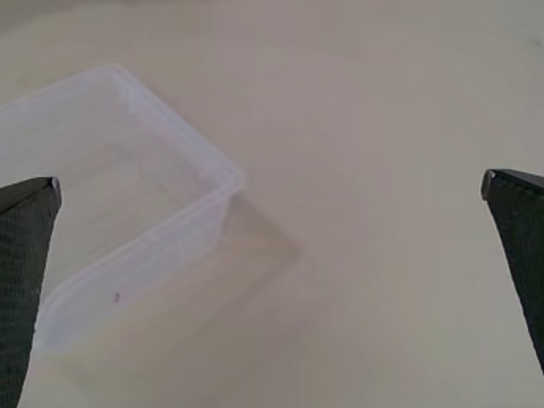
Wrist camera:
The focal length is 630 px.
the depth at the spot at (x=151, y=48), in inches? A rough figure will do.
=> It's 16 in away.
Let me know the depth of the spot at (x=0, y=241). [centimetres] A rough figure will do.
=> The spot at (x=0, y=241) sits about 8 cm away.
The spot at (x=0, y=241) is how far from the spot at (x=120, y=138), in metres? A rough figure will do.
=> That's roughly 0.27 m.
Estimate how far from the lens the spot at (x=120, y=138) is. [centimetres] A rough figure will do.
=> It's 34 cm away.
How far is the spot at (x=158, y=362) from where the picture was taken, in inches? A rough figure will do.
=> I'd say 10 in.
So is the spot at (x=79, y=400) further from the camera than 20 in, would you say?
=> no
